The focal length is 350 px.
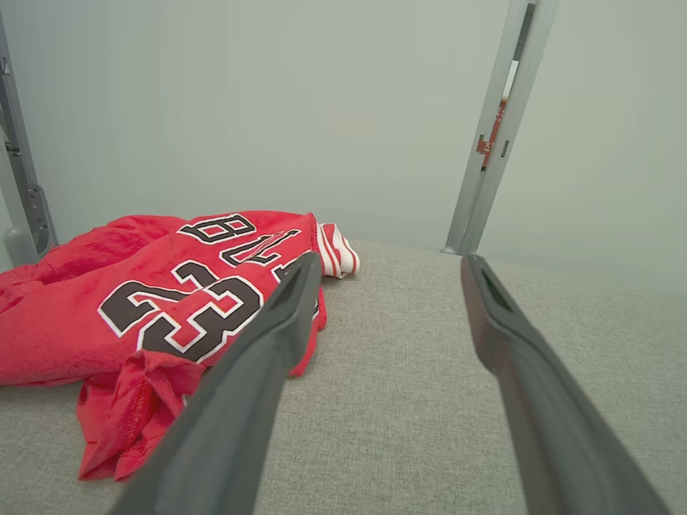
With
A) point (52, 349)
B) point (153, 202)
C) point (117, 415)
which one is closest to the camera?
point (117, 415)

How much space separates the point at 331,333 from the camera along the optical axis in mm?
312

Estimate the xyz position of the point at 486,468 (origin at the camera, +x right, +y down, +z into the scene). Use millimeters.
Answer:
(93, 139, 221)

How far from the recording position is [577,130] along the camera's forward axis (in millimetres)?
632

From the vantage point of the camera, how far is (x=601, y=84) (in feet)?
1.934

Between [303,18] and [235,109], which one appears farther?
[235,109]

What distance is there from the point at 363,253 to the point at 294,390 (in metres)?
0.230

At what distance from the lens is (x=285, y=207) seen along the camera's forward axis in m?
0.789

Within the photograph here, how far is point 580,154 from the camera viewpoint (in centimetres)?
65.3

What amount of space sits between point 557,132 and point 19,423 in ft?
2.714

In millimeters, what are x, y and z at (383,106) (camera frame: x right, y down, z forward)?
(77, -295, 664)

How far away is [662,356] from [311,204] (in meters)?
0.644

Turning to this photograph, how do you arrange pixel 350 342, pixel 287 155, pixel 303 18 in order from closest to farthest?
1. pixel 350 342
2. pixel 303 18
3. pixel 287 155

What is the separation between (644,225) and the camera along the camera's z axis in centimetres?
70.1

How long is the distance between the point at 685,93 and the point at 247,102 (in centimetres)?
84.6

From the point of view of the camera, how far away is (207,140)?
0.741 metres

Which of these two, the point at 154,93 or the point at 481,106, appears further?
the point at 154,93

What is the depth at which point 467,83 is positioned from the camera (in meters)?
0.624

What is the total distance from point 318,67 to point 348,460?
0.647 meters

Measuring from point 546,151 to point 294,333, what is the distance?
0.752 meters

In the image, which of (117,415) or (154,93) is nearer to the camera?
(117,415)

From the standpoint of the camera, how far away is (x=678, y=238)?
70.4 cm

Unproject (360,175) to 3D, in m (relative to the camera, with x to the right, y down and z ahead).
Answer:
(0.036, -0.175, 0.736)
